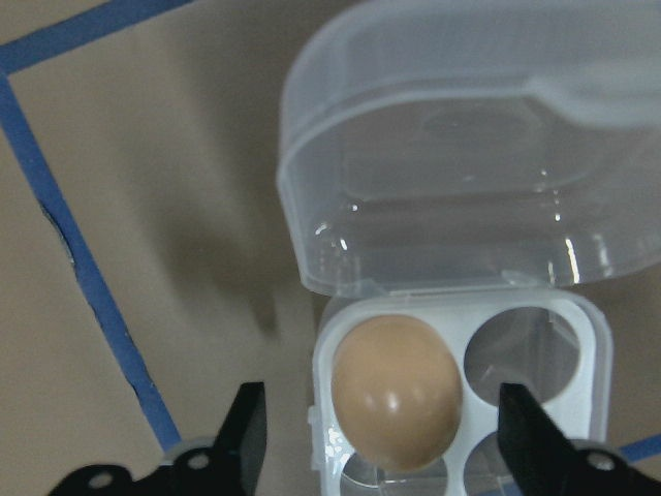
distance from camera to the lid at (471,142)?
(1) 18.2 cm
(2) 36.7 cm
1
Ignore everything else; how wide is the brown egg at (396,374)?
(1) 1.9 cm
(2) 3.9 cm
2
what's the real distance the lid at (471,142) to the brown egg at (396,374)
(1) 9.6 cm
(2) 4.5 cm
1
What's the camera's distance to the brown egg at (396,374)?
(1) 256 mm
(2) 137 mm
2
